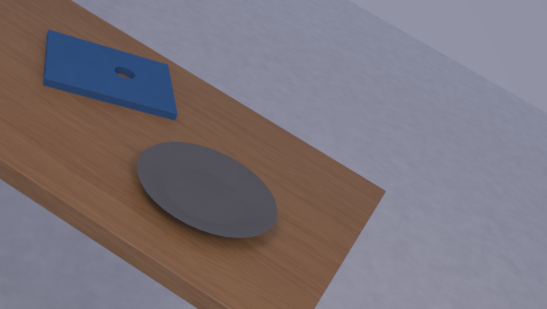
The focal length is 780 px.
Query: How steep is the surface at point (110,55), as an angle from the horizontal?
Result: 0°.
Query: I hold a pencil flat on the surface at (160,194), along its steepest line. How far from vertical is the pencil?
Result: 70°.
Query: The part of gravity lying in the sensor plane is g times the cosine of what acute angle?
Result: 27°.
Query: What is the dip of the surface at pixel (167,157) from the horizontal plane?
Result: 20°.
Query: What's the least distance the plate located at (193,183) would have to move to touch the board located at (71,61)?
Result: 9.2 centimeters.
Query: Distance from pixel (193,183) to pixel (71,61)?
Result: 31.6 centimeters.
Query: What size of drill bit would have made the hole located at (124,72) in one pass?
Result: 3.7 centimeters.
